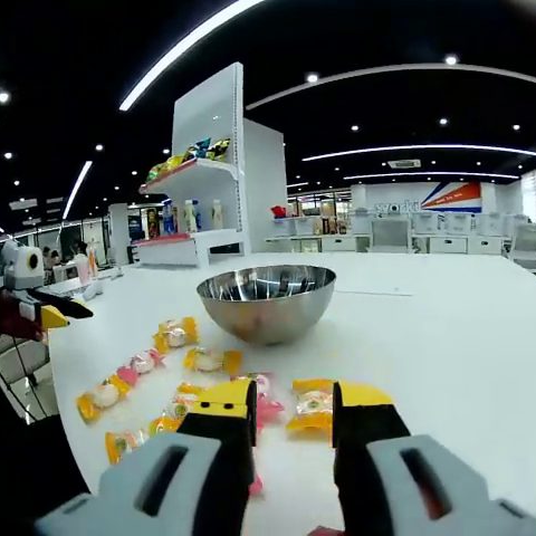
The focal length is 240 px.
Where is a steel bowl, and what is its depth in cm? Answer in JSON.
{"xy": [267, 304], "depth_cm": 24.4}
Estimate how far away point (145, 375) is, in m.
0.24
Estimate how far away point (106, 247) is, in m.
5.87
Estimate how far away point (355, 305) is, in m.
0.45
